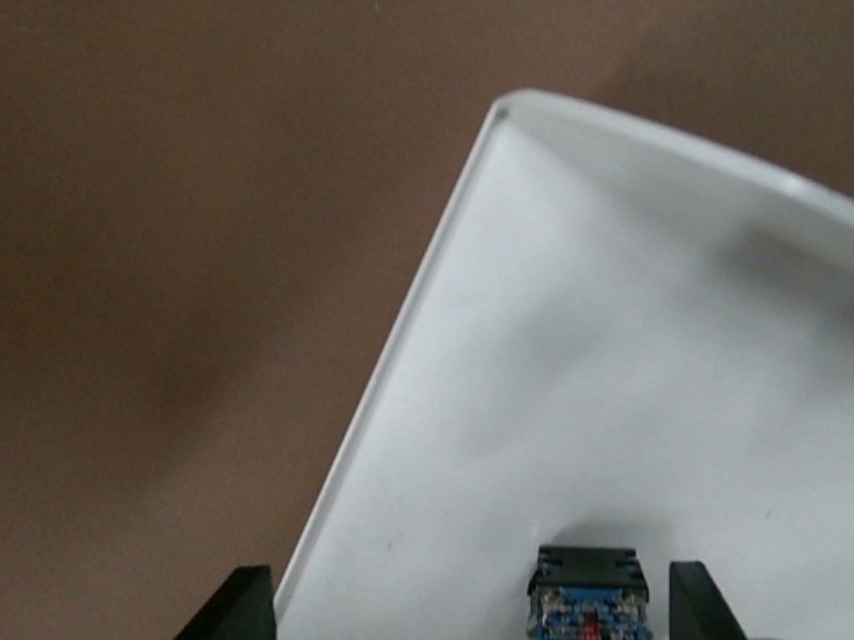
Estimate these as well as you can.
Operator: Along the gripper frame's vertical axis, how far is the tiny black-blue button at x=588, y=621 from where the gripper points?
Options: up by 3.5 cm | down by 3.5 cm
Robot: down by 3.5 cm
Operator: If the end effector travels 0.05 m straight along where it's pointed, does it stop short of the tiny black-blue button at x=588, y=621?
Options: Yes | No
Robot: No
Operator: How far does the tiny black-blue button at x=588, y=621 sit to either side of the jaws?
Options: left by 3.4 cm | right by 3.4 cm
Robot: right by 3.4 cm
